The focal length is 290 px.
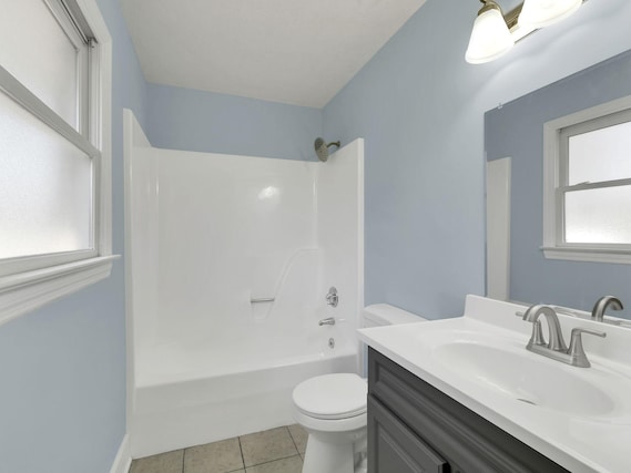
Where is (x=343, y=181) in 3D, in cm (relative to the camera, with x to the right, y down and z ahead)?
(21, -44, 233)

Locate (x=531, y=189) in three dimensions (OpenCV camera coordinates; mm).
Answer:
(766, -166, 1083)

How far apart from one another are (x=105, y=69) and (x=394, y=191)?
1.57 meters

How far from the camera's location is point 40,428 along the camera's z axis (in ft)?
2.55

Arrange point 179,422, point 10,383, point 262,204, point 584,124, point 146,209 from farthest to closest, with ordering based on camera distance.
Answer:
point 262,204
point 146,209
point 179,422
point 584,124
point 10,383

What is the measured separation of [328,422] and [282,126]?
7.85ft

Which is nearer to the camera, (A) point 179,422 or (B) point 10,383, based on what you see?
(B) point 10,383

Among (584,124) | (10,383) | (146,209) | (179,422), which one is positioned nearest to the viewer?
(10,383)

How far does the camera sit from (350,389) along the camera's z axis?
4.90 ft

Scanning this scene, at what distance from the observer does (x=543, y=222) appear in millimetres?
1045

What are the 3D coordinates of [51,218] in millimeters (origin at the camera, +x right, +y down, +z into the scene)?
(-837, -56, 881)

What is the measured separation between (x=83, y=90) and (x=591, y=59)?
5.90 feet

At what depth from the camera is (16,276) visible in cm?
61

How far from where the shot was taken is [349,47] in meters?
1.92

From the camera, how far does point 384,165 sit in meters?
1.89

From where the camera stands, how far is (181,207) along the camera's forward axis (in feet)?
7.67

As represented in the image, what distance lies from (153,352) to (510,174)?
2.47 m

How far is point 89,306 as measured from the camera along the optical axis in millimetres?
1092

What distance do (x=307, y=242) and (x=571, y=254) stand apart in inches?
78.0

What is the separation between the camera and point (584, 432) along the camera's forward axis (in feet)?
1.79

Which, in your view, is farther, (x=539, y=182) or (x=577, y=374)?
(x=539, y=182)

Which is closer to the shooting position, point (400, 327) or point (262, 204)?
point (400, 327)

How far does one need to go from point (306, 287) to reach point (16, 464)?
6.81 feet
